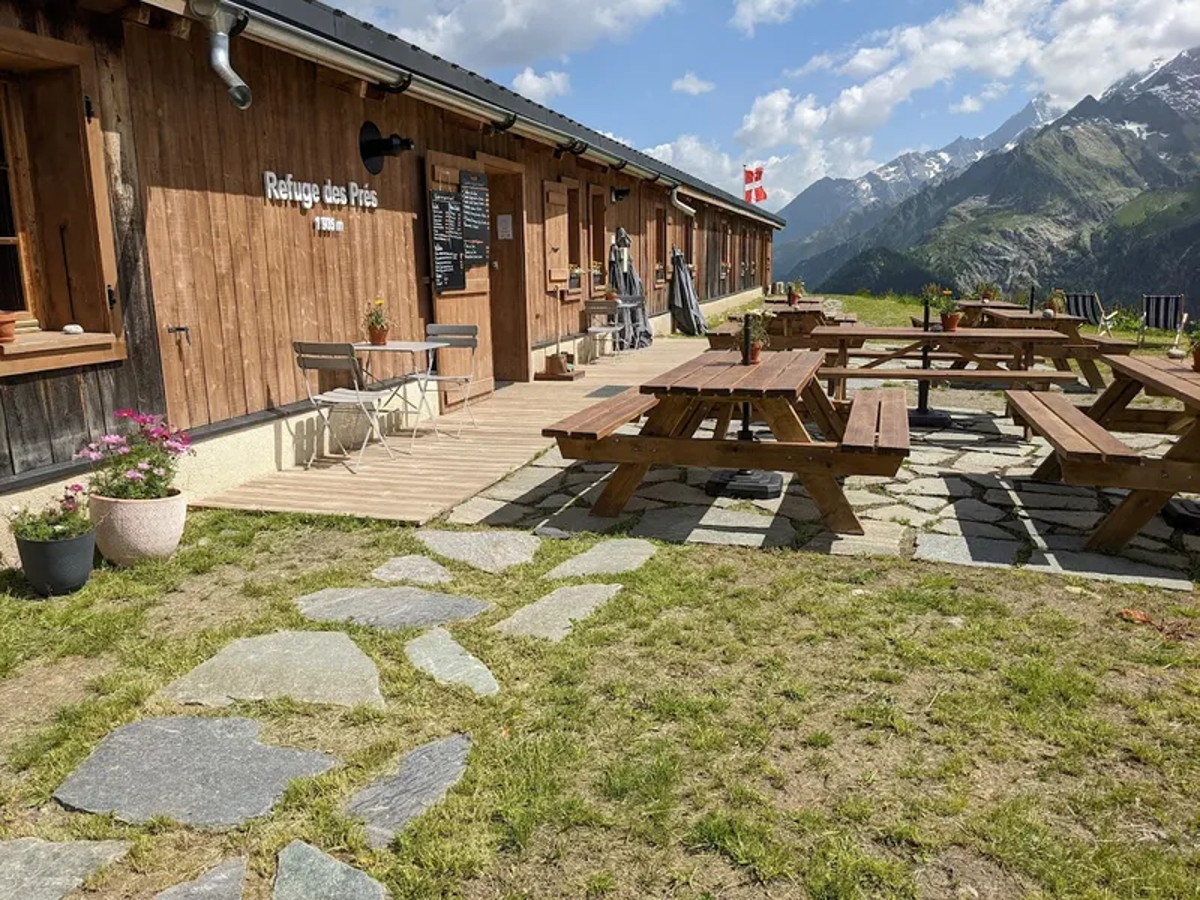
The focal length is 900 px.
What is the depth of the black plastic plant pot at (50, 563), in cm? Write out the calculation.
Edges: (17, 552), (95, 552)
True size ≈ 31.6 cm
Apparent size = 95 - 17 = 78 px
Depth = focal length * true size / apparent size = 900 * 31.6 / 78 = 364.6 cm
